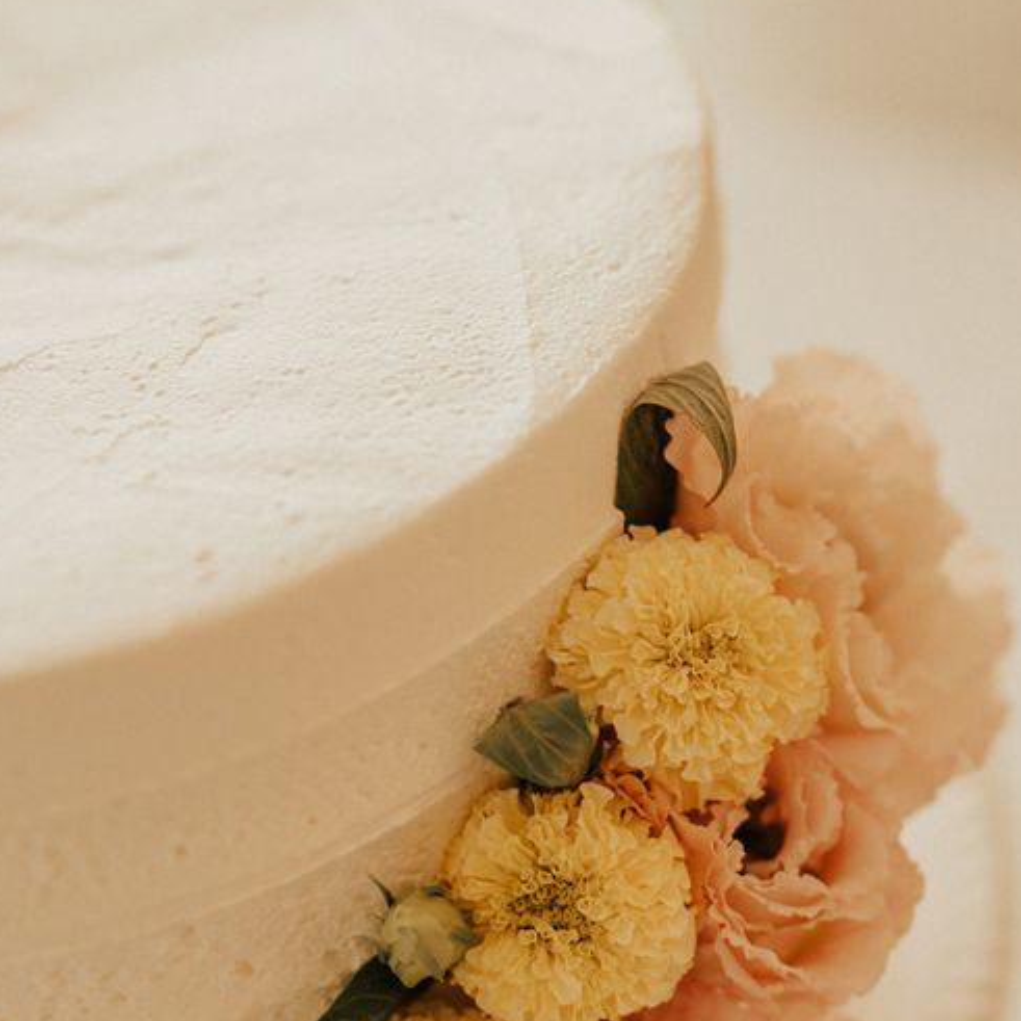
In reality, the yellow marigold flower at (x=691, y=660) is three centimetres wide.
